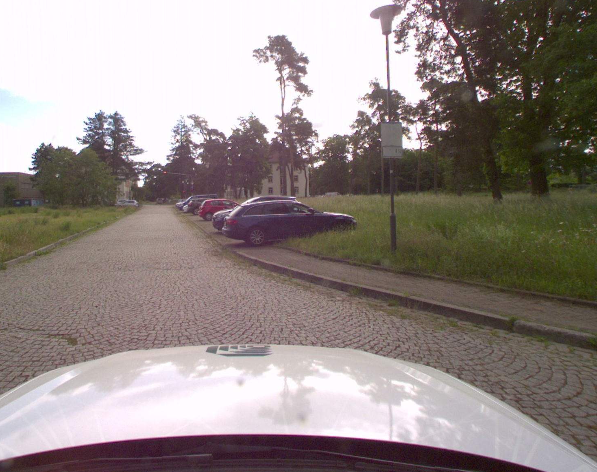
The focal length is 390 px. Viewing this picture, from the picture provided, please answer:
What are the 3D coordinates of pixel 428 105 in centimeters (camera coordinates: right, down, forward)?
(2089, -2155, 6818)

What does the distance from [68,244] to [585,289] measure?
15.3m

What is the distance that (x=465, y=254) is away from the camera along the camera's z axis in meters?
7.81

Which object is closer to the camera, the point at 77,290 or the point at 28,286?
the point at 77,290

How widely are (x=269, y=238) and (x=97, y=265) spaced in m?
5.59

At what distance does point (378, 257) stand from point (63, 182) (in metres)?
67.4

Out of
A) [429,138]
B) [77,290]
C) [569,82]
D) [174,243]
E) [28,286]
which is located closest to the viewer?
[77,290]

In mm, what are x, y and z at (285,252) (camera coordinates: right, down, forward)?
(-466, 416, 11079)

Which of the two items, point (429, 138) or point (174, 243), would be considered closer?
point (174, 243)

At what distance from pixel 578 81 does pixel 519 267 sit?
1629 cm

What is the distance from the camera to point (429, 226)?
373 inches

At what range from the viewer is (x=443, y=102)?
28.5 m

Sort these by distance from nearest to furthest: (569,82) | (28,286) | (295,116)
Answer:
(28,286), (569,82), (295,116)

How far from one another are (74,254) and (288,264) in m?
7.07

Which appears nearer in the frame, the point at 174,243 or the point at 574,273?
the point at 574,273

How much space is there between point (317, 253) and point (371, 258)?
183cm

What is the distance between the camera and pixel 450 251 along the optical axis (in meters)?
7.98

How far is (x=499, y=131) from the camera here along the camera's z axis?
30169 millimetres

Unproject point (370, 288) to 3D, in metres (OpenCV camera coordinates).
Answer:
(1.09, 0.82, 6.85)

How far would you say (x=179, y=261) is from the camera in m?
9.86

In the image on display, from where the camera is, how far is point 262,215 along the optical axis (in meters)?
12.9

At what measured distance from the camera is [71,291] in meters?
6.45

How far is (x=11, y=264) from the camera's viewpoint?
9.65 m
